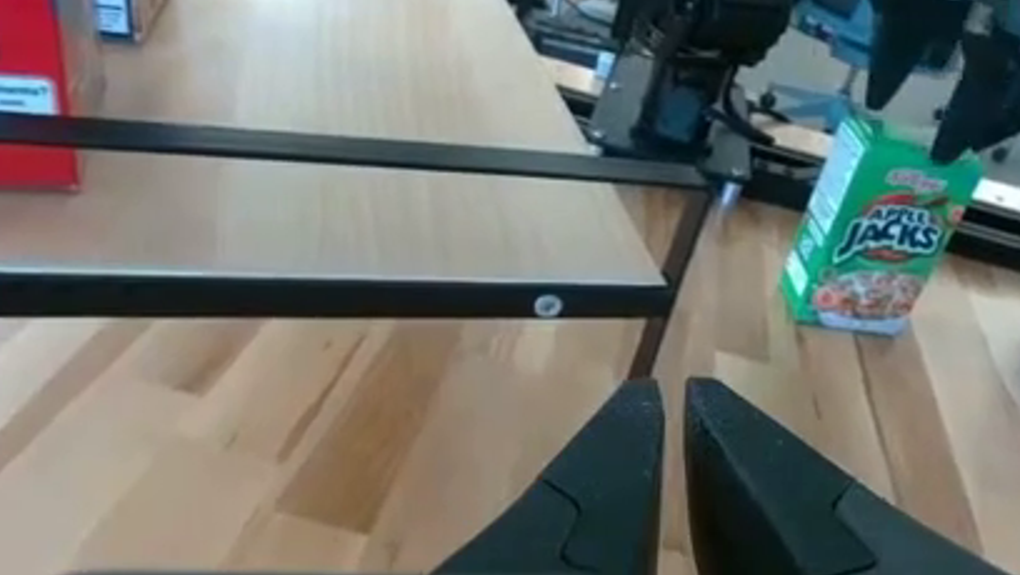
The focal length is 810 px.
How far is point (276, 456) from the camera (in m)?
0.327
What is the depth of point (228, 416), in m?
0.337
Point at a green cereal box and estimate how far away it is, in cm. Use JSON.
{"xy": [888, 198], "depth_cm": 45.8}
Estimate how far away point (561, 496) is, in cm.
7.0
